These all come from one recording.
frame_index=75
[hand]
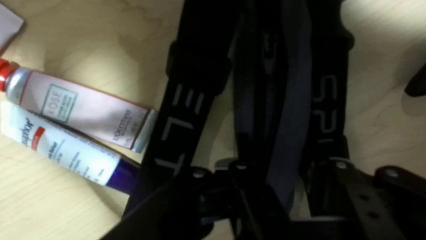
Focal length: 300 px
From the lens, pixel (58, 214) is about 19.1 centimetres away.
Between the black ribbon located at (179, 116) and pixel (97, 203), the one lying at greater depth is pixel (97, 203).
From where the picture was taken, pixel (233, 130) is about 17.5 centimetres away.
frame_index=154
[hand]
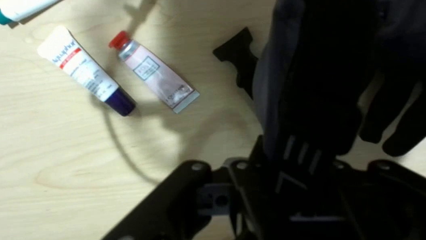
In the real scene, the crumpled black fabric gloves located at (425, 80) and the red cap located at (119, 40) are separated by 23.4 centimetres, point to point.
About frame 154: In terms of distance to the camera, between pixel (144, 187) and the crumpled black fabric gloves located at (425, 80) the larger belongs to pixel (144, 187).
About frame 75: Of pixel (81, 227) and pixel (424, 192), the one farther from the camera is pixel (81, 227).
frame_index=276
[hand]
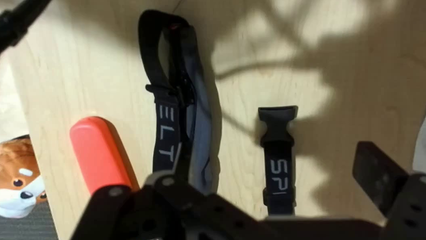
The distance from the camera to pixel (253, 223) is 8.5 centimetres.
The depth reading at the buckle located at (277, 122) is 27.1 centimetres.
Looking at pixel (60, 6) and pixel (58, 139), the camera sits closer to pixel (60, 6).
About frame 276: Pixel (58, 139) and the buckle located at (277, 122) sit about 21.3 centimetres from each other.
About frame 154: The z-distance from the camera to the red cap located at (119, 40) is 24.3 centimetres.
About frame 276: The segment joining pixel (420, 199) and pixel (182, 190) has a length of 8.2 centimetres.
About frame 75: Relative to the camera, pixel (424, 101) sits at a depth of 17.3 centimetres.
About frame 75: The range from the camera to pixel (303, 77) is 14.1 centimetres.
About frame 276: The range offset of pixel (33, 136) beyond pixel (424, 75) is 3.9 centimetres.
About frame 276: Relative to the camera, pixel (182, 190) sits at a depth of 11.0 centimetres.
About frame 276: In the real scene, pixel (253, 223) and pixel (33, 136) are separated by 28.1 centimetres, point to point.
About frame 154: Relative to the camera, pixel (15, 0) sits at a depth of 22.0 centimetres.
